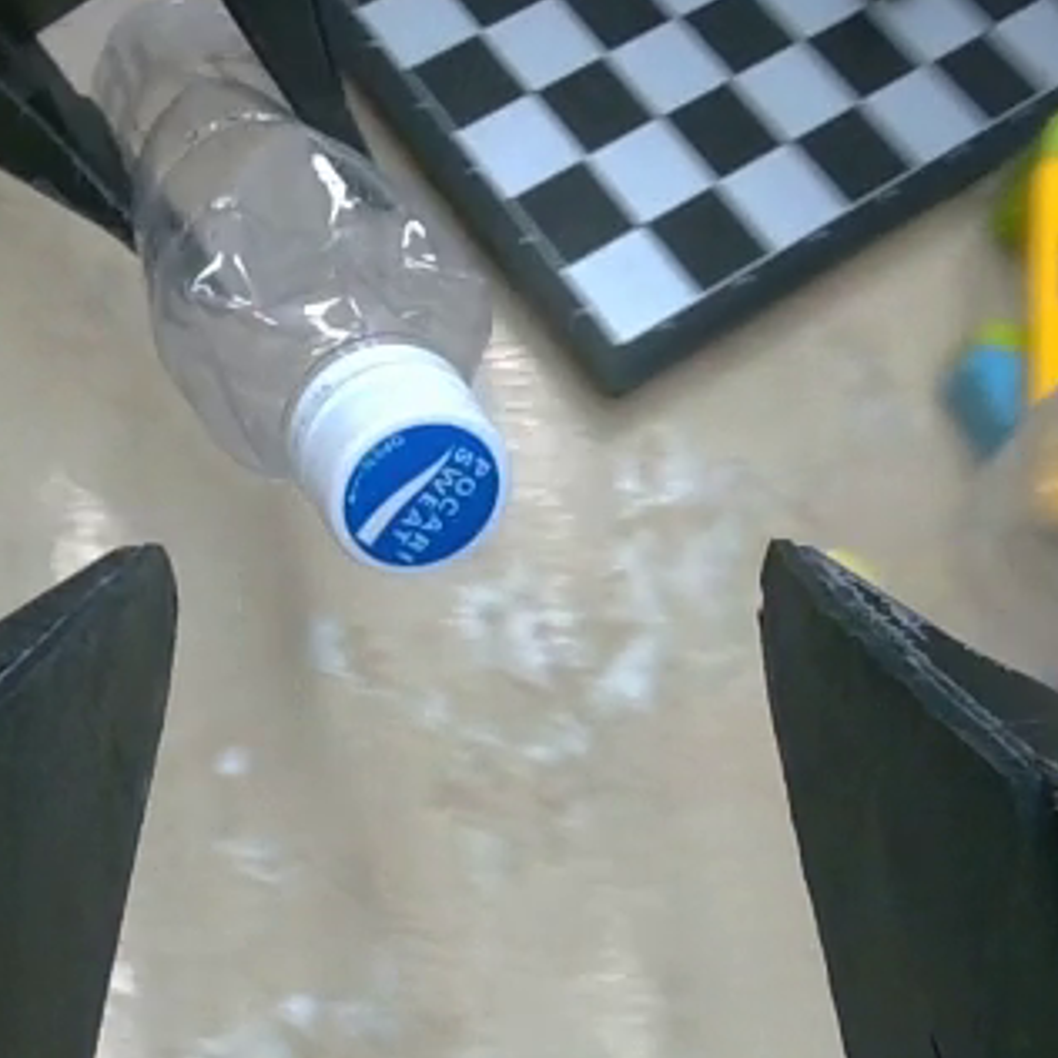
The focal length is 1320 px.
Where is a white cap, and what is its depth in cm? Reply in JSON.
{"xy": [396, 450], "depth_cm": 19.2}
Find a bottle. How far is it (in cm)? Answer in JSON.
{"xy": [323, 323], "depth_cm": 22.5}
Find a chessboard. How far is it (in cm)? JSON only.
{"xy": [611, 21], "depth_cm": 52.5}
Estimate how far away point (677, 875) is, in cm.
41.1
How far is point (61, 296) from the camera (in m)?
0.486
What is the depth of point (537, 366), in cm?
48.3
